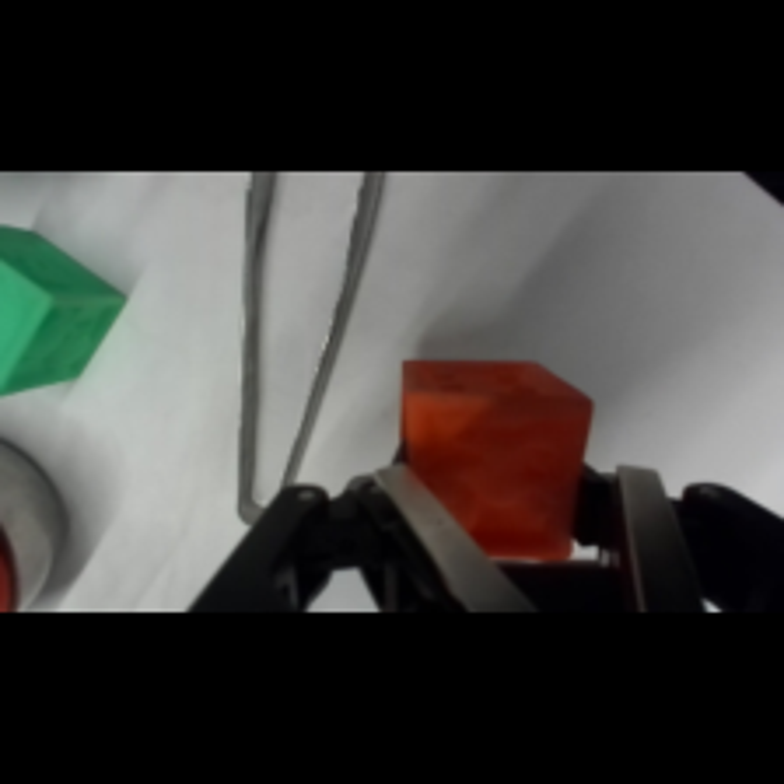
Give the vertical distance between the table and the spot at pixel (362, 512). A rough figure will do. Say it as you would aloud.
Thirteen centimetres

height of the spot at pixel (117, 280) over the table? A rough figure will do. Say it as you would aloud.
Zero centimetres

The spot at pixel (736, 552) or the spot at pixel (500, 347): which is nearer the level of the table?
The spot at pixel (500, 347)

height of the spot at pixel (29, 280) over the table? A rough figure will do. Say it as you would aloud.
Five centimetres

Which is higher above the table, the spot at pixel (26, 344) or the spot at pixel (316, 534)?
The spot at pixel (316, 534)

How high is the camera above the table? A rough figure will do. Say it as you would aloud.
Twenty-three centimetres

